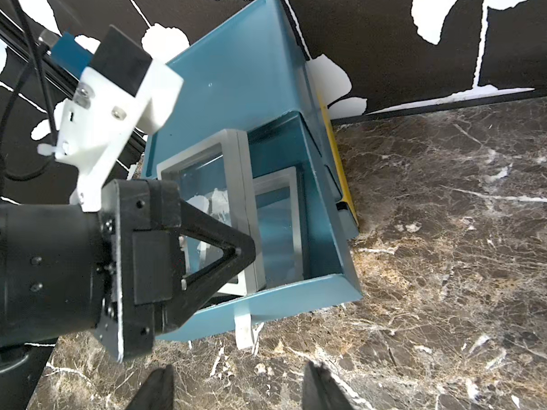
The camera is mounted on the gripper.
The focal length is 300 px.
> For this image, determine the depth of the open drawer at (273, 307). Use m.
0.24 meters
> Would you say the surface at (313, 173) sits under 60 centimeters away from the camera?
yep
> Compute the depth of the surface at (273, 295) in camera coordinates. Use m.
0.22 meters
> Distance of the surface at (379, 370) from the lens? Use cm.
35 centimeters
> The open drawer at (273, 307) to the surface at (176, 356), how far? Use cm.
30 centimeters
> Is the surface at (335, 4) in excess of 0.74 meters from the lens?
nope
